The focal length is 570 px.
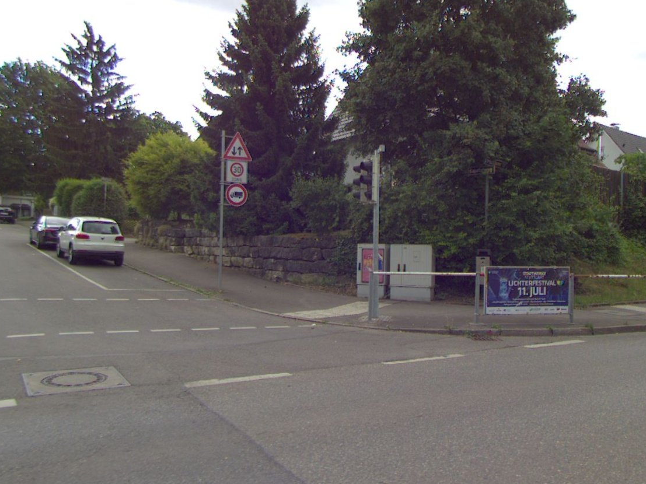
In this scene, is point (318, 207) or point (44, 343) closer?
point (44, 343)

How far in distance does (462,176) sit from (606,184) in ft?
34.2

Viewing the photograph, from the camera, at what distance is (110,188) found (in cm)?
4016

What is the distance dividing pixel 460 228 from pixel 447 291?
63.8 inches

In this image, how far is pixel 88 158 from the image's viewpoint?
59.8 meters

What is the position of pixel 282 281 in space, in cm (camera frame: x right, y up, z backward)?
(-122, -111, -1692)

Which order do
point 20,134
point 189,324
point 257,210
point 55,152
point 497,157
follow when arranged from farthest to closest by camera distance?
1. point 20,134
2. point 55,152
3. point 257,210
4. point 497,157
5. point 189,324

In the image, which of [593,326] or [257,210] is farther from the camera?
[257,210]

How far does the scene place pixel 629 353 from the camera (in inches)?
327

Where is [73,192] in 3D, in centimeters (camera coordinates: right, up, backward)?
(-1809, 343, -4145)

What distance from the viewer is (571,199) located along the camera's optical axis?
17943 mm

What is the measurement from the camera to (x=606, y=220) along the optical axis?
19926 millimetres

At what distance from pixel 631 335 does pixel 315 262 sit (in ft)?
29.7

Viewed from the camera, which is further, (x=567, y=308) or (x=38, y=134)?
(x=38, y=134)

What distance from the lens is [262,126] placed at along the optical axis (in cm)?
2086

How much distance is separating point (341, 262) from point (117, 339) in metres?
9.52

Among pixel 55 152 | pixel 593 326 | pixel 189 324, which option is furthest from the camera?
pixel 55 152

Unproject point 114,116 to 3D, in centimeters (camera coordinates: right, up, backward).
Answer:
(-2205, 1270, -6042)

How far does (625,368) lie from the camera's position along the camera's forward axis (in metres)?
7.28

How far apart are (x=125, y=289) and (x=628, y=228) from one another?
751 inches

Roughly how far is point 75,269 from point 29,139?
2142 inches

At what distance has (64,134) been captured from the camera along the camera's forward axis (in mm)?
58457

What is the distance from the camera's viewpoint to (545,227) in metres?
14.7
